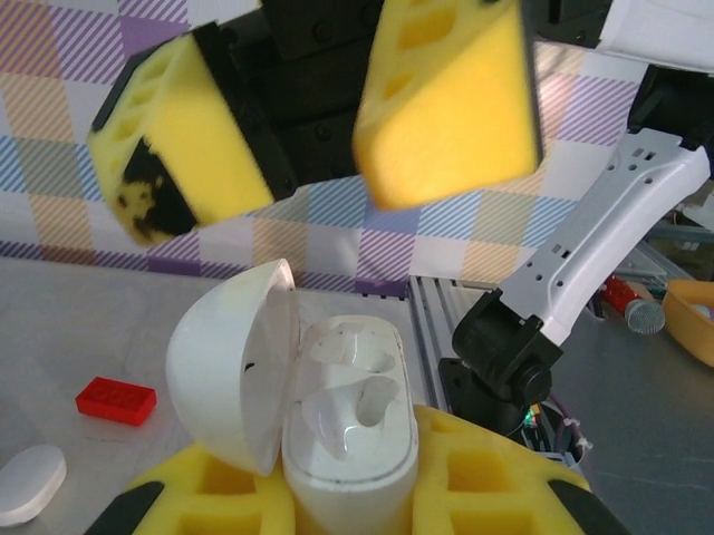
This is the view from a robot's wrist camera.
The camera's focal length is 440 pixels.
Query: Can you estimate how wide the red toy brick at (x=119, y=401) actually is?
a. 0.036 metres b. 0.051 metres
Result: a. 0.036 metres
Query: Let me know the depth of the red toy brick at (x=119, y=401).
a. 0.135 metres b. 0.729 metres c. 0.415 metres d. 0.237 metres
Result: c. 0.415 metres
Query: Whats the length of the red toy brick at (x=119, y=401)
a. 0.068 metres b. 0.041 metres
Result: a. 0.068 metres
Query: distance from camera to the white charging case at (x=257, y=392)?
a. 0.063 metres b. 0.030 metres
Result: a. 0.063 metres
